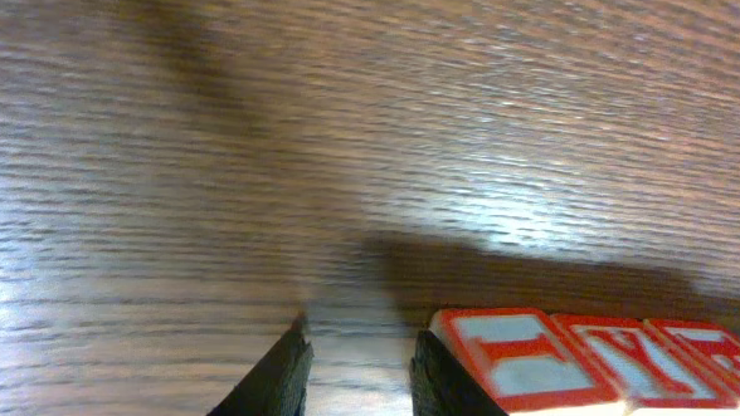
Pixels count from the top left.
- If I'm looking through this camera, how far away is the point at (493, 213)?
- 9 cm.
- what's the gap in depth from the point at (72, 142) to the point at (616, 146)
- 2 cm.
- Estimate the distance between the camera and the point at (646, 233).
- 10 cm.
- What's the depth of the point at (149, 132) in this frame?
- 7 cm.
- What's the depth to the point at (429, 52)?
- 7 cm.
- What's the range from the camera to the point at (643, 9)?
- 8 cm.
